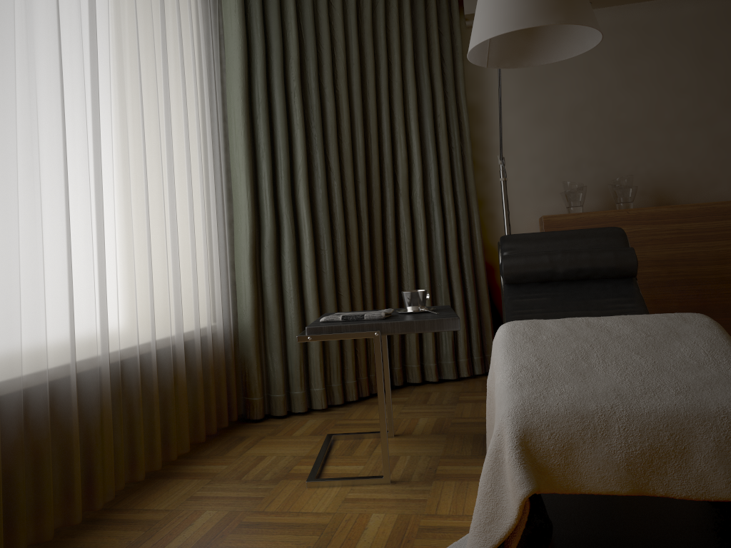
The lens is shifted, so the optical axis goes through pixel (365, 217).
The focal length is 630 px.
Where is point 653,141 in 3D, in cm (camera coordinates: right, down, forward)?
(173, -45, 379)

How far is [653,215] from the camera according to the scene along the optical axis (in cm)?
336

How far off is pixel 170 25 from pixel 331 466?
6.14ft

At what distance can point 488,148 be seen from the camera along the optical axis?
4.00 m

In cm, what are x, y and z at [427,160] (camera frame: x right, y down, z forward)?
(36, -33, 366)

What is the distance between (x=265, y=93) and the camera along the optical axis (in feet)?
10.1

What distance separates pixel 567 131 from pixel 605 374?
2618mm

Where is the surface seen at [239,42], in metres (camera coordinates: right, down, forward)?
(-0.61, -0.84, 3.04)

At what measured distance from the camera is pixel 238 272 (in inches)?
119

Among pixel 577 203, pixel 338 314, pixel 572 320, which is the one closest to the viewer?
pixel 572 320

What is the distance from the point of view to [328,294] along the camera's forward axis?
3.16 m

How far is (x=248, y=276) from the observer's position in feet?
9.78

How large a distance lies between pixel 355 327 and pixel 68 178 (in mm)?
1022

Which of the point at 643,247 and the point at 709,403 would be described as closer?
the point at 709,403

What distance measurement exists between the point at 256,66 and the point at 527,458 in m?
2.29

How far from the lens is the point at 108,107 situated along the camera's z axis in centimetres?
215

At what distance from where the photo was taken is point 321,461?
226 centimetres

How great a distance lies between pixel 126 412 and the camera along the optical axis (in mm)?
2140

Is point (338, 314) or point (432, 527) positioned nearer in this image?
point (432, 527)

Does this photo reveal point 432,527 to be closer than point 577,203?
Yes

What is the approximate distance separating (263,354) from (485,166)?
185cm

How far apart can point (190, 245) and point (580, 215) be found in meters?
2.08

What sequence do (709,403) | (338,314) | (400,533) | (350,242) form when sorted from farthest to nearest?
(350,242), (338,314), (400,533), (709,403)
